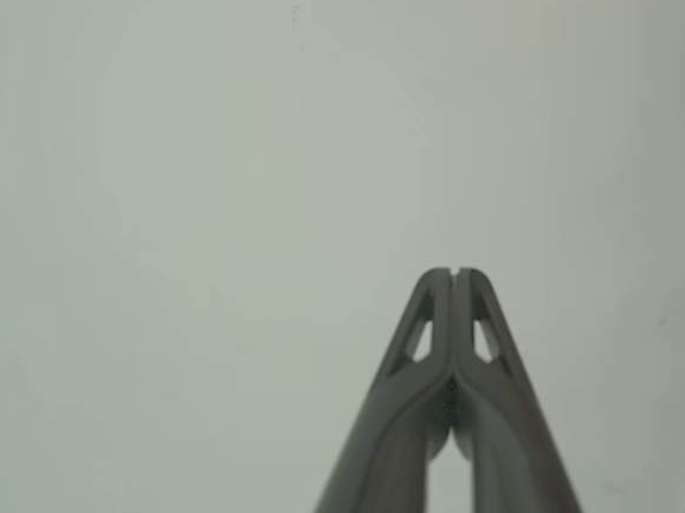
Which has the lower depth value, the spot at (24, 91) or the spot at (102, 300)? spot at (24, 91)
Depth estimate for the spot at (330, 176), please. In cm, please. Number only. 58.4
need distance the spot at (96, 33) to the spot at (40, 247)
In cm, please. Number only. 23.7
camera to the spot at (531, 294) distance pls
In cm, please. Number only. 60.9
Checking: how far is the spot at (40, 247) from my camera right now? In cm, please. Number only. 66.6
Give an estimate of the distance between the spot at (24, 91) and the spot at (531, 294). In cm, please. Number only. 53.3
